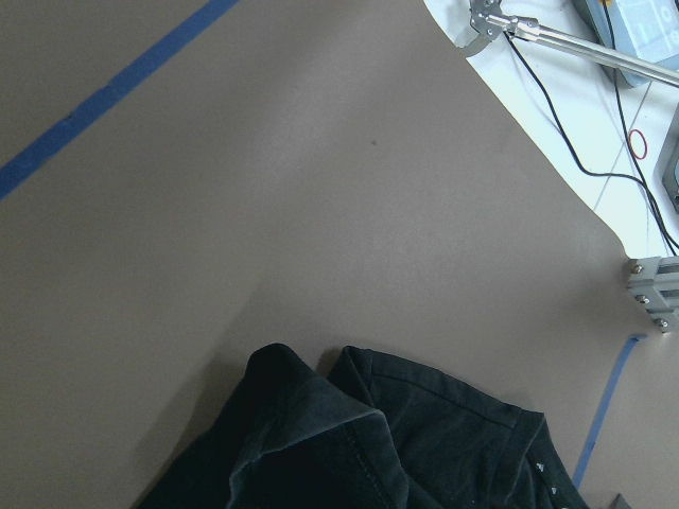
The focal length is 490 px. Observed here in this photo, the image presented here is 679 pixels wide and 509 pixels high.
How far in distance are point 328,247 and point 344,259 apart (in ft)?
0.04

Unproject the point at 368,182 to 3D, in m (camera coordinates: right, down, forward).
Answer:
(0.018, -0.047, 0.314)

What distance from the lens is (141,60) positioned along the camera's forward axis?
25.6 cm

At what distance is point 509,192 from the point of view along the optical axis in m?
0.38

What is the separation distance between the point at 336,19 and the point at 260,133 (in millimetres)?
101

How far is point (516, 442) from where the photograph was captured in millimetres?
336

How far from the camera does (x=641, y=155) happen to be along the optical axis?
2.189ft

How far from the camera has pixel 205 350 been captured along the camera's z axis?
0.25 m

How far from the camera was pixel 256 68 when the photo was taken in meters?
0.29

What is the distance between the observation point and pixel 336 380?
0.28m

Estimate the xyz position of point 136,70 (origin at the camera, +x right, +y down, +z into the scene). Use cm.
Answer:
(-10.5, -9.6, 25.4)

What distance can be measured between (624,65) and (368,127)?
45.3 centimetres

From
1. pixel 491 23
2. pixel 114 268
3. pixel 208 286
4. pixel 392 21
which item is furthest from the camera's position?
pixel 491 23

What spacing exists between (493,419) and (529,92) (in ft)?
1.32

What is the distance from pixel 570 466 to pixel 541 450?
3.7 cm

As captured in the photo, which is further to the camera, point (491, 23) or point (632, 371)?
point (491, 23)

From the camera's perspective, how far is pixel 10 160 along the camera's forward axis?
22.1cm

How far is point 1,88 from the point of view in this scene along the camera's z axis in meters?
0.22

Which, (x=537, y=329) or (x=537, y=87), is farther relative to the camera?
(x=537, y=87)

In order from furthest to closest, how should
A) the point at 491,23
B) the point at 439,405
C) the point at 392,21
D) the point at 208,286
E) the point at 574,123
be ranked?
1. the point at 574,123
2. the point at 491,23
3. the point at 392,21
4. the point at 439,405
5. the point at 208,286

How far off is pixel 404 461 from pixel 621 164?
53.5cm

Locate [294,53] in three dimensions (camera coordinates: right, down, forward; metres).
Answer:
(-0.028, -0.124, 0.301)

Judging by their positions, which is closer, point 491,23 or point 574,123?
point 491,23
